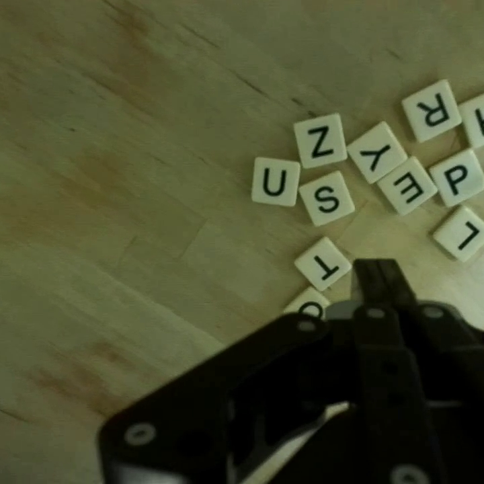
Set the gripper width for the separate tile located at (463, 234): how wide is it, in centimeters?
1.9 centimeters

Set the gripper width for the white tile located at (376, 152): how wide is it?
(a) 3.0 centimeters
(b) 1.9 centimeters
(b) 1.9 centimeters

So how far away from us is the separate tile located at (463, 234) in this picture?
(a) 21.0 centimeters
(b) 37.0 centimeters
(a) 21.0 centimeters

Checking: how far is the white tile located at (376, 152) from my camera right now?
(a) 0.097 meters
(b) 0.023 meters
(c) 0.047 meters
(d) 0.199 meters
(d) 0.199 meters

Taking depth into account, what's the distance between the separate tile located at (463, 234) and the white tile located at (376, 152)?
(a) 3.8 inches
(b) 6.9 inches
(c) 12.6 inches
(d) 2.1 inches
(d) 2.1 inches

